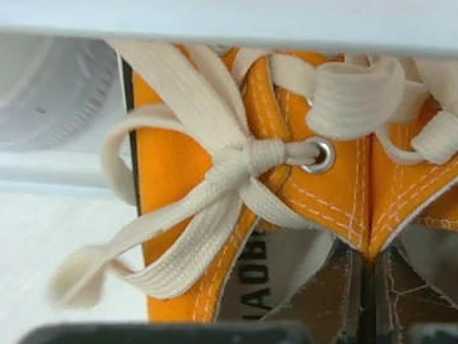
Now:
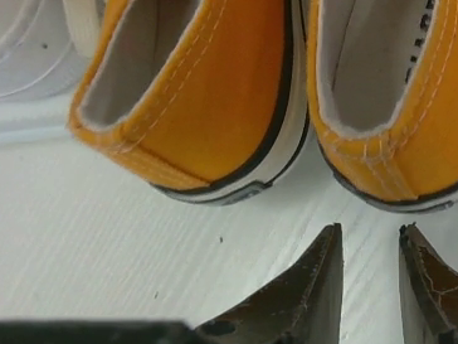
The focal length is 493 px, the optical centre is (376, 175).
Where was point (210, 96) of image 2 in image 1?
hidden
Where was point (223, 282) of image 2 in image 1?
out of view
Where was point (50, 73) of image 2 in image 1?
[41, 132]
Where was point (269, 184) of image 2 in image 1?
hidden
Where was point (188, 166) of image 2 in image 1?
hidden
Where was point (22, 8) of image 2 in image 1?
[27, 77]
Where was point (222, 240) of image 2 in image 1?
hidden
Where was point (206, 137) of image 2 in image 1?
hidden
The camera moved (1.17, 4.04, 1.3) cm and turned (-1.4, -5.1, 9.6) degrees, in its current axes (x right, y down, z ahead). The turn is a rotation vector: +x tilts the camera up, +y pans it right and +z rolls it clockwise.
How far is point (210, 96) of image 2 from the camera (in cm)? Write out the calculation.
Match in image 1: hidden, so can't triangulate
Depth by eye ~ 13.2 cm
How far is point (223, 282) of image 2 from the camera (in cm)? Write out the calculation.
Match in image 1: out of view, so can't triangulate
Depth by eye ~ 20.1 cm
